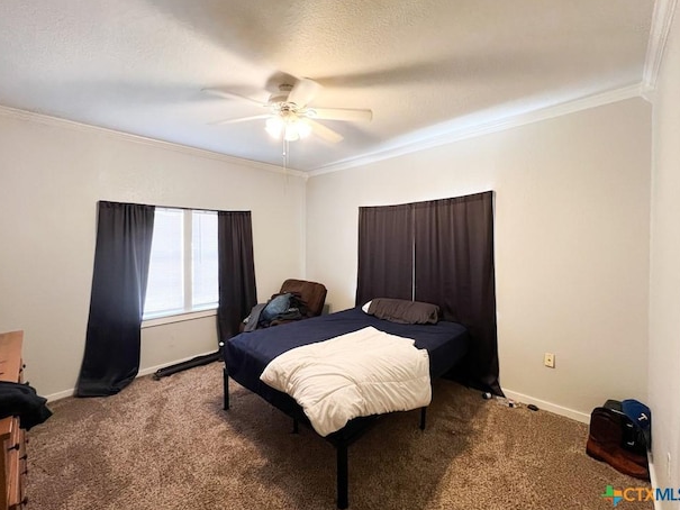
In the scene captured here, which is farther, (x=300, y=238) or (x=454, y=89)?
(x=300, y=238)

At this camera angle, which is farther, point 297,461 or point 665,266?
point 297,461

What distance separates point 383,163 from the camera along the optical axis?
368 centimetres

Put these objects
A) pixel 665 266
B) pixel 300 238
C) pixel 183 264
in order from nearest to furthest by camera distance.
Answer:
pixel 665 266 < pixel 183 264 < pixel 300 238

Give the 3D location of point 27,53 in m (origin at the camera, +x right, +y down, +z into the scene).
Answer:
(-1.80, -1.16, 1.76)

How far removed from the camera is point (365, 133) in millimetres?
3039

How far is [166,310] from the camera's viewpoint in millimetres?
3520

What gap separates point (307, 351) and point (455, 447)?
1216 mm

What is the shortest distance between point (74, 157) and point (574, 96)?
4.25 meters

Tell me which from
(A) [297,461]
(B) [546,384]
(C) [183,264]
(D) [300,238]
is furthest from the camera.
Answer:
(D) [300,238]

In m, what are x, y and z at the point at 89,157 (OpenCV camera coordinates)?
(-2.36, -0.92, 2.89)

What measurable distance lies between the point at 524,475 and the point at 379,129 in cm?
288

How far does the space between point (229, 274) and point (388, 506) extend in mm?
3002

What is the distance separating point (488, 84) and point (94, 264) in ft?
12.2

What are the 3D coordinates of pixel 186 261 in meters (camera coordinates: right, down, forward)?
(-1.82, 0.07, 3.64)

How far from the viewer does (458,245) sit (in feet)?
9.84

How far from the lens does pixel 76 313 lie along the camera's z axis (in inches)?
113

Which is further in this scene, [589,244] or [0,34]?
[589,244]

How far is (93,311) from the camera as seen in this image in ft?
9.64

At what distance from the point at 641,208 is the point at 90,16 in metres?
3.50

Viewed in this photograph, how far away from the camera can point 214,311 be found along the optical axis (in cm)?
383

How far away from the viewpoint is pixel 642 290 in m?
2.13

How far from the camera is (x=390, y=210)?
3.57m
